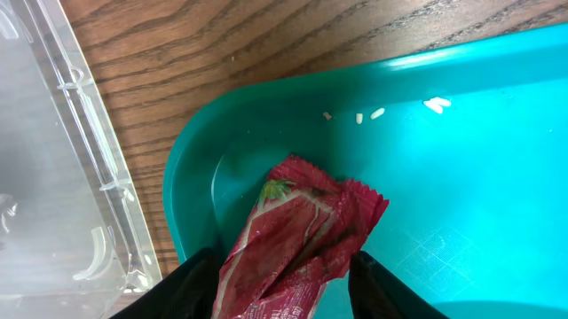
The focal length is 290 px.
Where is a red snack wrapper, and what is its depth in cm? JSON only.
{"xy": [316, 213], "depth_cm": 10.3}
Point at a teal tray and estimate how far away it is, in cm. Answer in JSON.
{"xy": [466, 167], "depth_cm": 10.2}
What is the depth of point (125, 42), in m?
0.119
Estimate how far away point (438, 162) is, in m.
0.104
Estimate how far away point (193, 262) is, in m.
0.079
